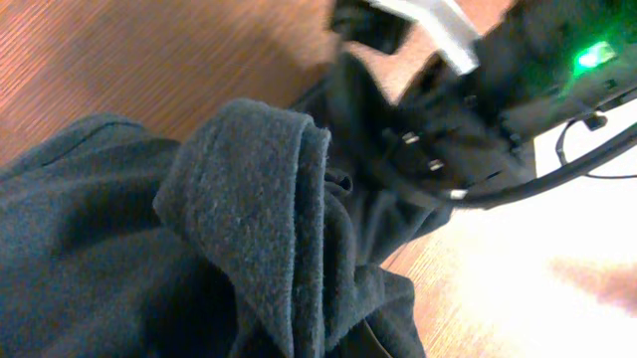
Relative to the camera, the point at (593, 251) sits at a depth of 28.8 cm.
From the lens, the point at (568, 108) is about 13.4 cm away.
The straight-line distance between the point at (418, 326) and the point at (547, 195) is 16.1 cm.
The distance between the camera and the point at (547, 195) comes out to 28.0 cm.
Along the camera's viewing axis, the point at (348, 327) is 6.4 cm out.
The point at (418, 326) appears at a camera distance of 25.3 cm.
